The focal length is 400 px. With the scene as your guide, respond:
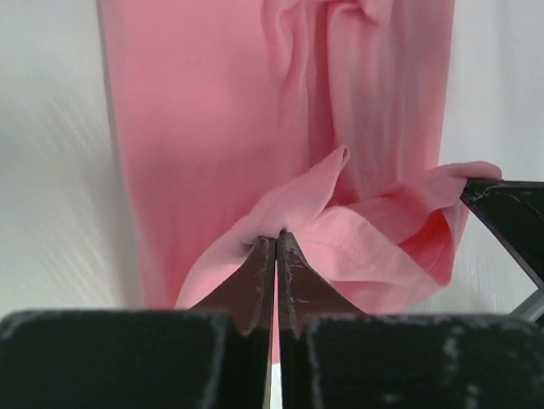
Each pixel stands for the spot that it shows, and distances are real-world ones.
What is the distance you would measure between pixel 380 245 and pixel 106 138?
0.450 ft

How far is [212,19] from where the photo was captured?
18.2 cm

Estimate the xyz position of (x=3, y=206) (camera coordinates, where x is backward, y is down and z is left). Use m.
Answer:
(-0.173, 0.001, 0.118)

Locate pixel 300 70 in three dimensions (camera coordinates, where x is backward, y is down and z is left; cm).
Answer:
(-20.7, -7.1, -1.4)

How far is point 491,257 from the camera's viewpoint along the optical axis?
0.371m

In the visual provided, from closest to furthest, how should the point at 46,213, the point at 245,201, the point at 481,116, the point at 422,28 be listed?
the point at 46,213 < the point at 245,201 < the point at 422,28 < the point at 481,116

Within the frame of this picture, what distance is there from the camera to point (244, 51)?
0.192 meters

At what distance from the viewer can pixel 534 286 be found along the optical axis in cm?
42.7

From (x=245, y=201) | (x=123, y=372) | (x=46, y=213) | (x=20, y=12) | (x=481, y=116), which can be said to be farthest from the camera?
(x=481, y=116)

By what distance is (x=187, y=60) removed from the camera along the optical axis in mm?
182

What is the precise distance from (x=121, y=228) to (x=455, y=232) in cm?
17.6

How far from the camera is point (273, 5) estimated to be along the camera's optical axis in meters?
0.192

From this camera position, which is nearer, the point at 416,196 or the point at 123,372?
the point at 123,372

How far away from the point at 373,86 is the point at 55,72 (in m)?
0.168

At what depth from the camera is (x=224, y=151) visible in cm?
20.1

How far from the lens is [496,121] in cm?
31.9

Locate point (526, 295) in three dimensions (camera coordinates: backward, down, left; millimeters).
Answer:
(-425, 99, -277)

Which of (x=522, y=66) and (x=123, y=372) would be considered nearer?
(x=123, y=372)

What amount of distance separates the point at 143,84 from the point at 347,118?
4.50 inches

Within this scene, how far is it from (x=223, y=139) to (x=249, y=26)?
0.185 feet

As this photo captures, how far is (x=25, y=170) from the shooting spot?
0.173 meters

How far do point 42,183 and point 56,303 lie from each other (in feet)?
0.200

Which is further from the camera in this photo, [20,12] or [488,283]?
[488,283]
